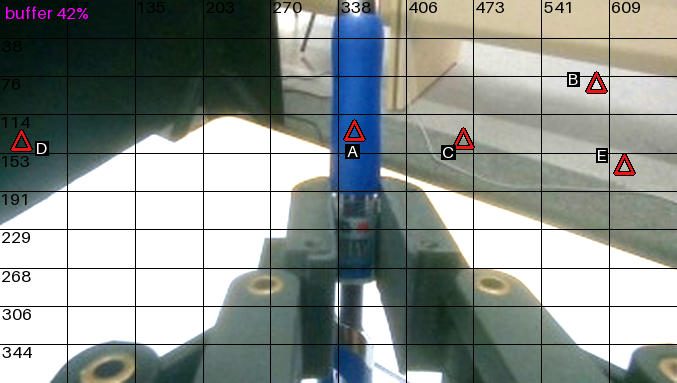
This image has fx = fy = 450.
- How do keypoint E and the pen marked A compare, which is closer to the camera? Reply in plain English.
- Closer: the pen marked A
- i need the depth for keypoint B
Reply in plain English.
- Maybe 1.974 metres.
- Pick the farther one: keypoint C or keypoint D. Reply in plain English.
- That's keypoint C.
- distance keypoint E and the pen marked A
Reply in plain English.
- Just about 1.746 metres.
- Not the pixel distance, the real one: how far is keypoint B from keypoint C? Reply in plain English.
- About 0.770 metres, straight-line.
